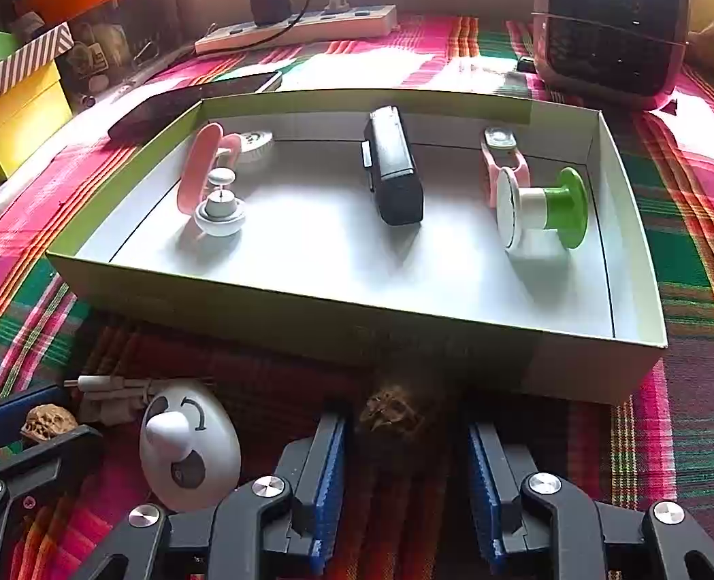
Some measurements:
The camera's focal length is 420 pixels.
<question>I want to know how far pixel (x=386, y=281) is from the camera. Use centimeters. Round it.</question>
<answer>roughly 16 cm</answer>
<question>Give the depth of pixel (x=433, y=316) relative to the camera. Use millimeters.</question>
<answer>roughly 105 mm</answer>
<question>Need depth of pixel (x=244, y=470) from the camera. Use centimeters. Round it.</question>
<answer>roughly 12 cm</answer>
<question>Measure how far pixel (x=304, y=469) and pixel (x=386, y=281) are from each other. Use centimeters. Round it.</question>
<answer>roughly 9 cm</answer>
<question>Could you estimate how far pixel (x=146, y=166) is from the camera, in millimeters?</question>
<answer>roughly 211 mm</answer>
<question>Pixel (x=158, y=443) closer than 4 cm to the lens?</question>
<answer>nope</answer>
